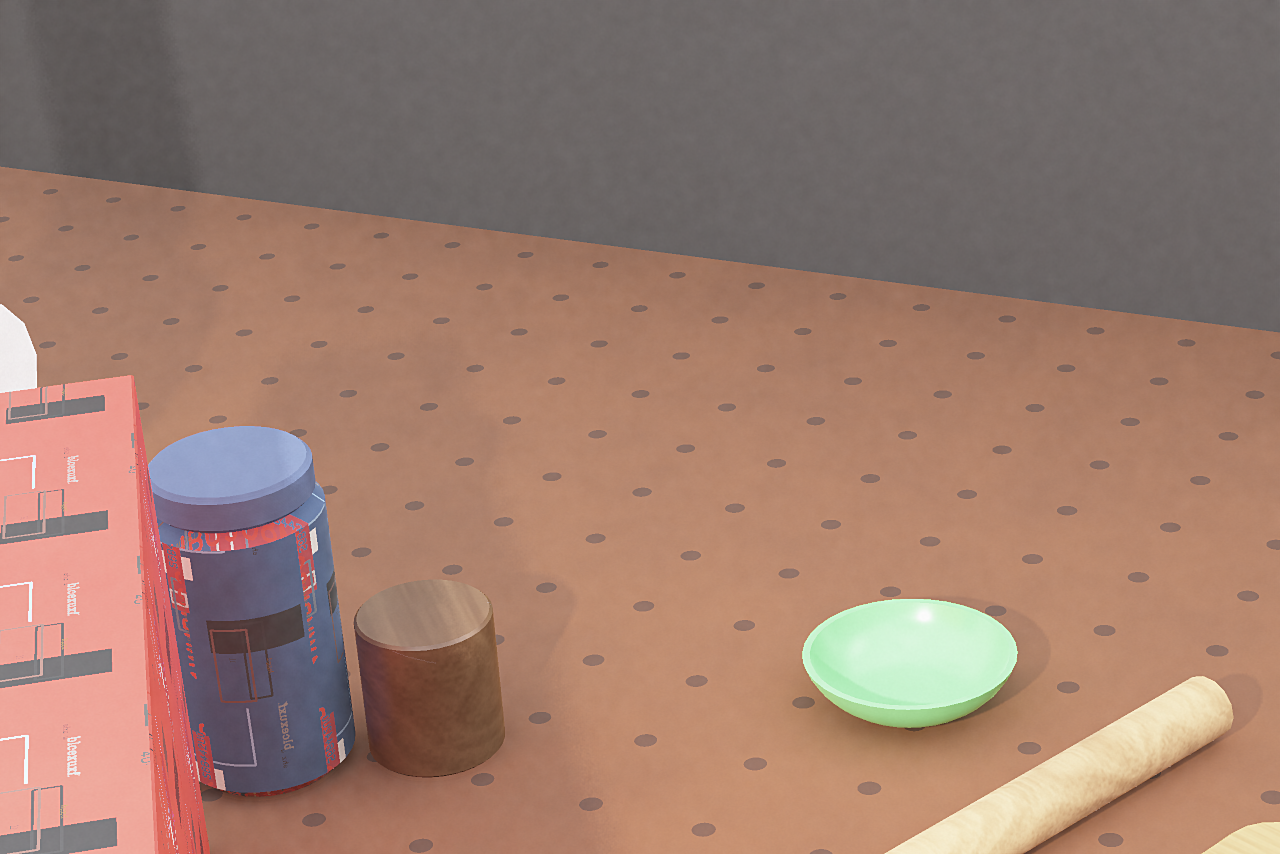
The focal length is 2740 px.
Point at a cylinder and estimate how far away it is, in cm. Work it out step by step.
Pixel: (430, 677)
Edge pixels: (419, 580), (439, 776)
Span in pixels = √((439 − 419)² + (776 − 580)²) = 197 px
True span ≈ 7.8 cm
Distance = focal length × true span / span in pixels = 2740 × 7.8 / 197 = 108.5 cm
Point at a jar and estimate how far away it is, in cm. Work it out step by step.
Pixel: (254, 608)
Edge pixels: (227, 427), (286, 792)
Span in pixels = √((286 − 227)² + (792 − 427)²) = 370 px
True span ≈ 14.4 cm
Distance = focal length × true span / span in pixels = 2740 × 14.4 / 370 = 106.6 cm
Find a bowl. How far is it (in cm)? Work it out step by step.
Pixel: (910, 661)
Edge pixels: (804, 663), (1014, 663)
Span in pixels = 1014 − 804 = 210 px
True span ≈ 8.3 cm
Distance = focal length × true span / span in pixels = 2740 × 8.3 / 210 = 108.3 cm
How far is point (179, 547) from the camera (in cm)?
102.2
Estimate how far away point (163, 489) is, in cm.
102.1
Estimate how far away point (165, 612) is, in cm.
94.3
